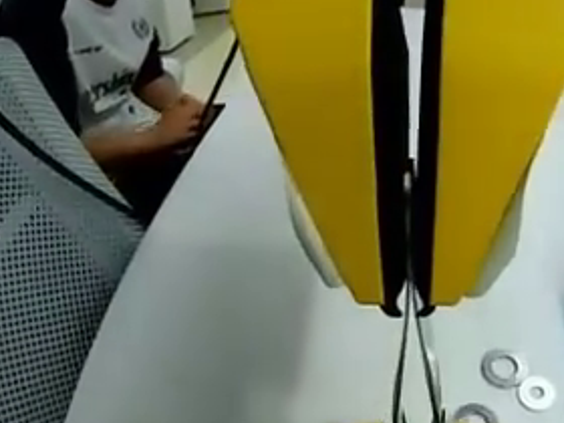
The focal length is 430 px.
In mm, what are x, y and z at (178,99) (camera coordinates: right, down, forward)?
(-225, -226, 849)

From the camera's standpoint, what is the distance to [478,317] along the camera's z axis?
0.17 m

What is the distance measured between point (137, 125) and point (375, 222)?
779 millimetres

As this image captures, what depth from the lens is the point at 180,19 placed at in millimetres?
3173

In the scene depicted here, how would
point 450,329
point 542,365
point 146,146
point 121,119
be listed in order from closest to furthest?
point 542,365 → point 450,329 → point 146,146 → point 121,119

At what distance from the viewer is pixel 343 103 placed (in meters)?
0.05

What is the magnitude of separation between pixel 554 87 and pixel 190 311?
7.58 inches

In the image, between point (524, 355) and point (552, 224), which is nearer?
point (524, 355)

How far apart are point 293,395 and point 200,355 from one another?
48mm

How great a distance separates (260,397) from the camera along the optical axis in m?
0.16

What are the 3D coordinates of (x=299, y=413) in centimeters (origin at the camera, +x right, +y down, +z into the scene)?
(0.3, 7.9, 15.5)

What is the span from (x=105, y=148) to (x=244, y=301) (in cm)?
56.3

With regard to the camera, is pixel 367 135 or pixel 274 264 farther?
pixel 274 264

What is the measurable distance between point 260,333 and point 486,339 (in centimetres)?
10.1

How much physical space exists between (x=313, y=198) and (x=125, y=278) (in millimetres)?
203

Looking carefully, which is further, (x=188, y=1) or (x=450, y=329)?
(x=188, y=1)

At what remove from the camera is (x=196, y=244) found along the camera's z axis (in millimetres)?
242

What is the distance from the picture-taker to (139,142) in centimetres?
66.9

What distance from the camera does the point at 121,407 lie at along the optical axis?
6.71 inches

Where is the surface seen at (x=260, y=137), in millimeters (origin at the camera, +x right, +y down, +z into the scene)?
(-18, -55, 321)

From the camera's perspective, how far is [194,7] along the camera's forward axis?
381.5 cm

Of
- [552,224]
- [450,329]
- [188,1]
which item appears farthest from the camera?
[188,1]

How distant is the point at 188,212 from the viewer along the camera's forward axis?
0.874 feet
